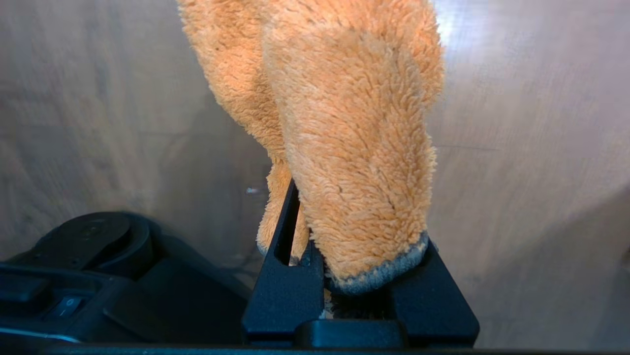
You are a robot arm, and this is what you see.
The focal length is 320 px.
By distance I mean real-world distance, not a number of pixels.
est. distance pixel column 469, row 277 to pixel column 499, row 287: 5.0 centimeters
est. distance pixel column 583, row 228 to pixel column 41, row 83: 73.8 centimeters
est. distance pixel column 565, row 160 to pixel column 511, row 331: 30.4 centimeters
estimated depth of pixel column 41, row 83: 40.5 centimeters
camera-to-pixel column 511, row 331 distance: 52.3 centimeters
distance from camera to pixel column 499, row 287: 48.7 centimeters
